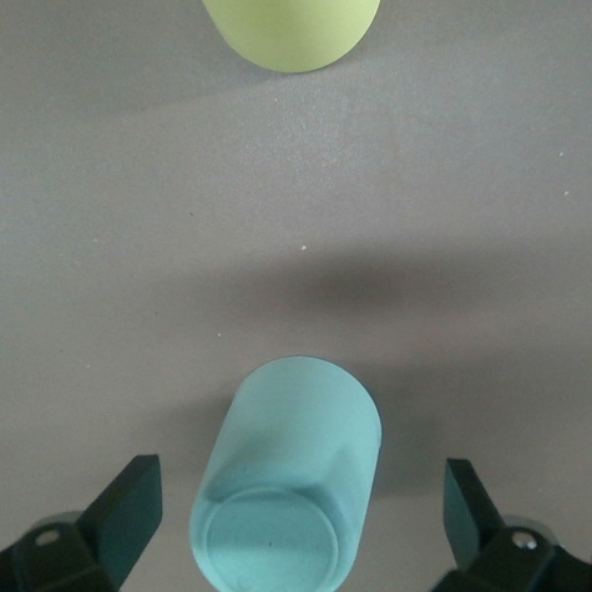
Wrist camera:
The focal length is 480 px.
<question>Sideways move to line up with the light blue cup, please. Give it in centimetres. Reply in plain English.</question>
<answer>Lining my fingers up with the light blue cup takes a sideways move of 0.8 centimeters left.</answer>
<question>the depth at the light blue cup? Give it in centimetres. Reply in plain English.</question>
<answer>The distance between the lens and the light blue cup is 14.8 centimeters.</answer>
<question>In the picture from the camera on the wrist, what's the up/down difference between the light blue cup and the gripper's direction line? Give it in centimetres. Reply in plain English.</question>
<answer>Seen from the wrist camera, the light blue cup sits off the gripper axis vertically, at 0.5 centimeters down.</answer>
